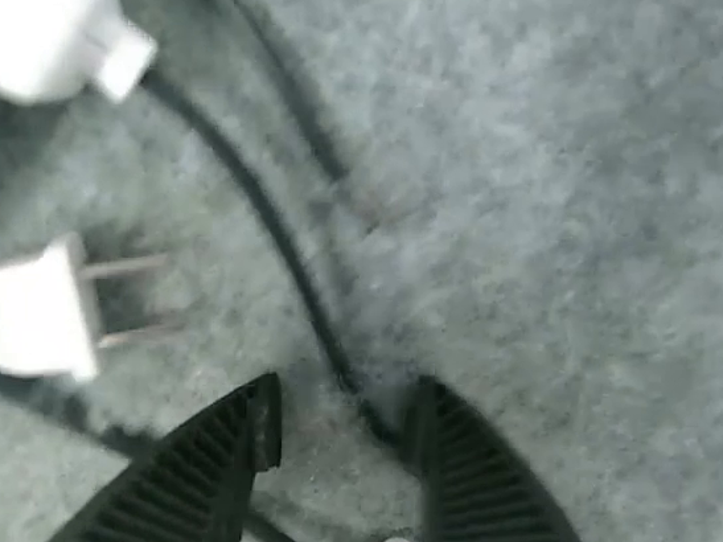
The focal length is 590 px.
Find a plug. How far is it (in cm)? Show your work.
Pixel: (16, 320)
Endpoints: (23, 377), (32, 255)
Size in the image = sqrt((32 - 23)^2 + (377 - 255)^2) = 122 px
Actual size ≈ 2.1 cm
Depth = focal length * actual size / size in the image = 590 * 2.1 / 122 = 10.2 cm
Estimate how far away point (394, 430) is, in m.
0.126
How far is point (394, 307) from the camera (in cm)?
11.8
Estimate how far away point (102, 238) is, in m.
0.108
